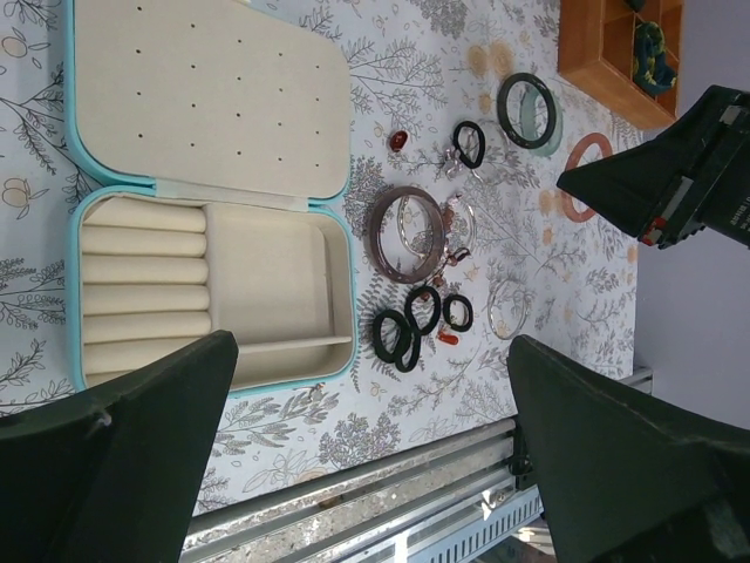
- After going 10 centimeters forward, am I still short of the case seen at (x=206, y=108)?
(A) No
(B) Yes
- (B) Yes
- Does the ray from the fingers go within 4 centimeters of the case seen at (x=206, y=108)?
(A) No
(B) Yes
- (A) No
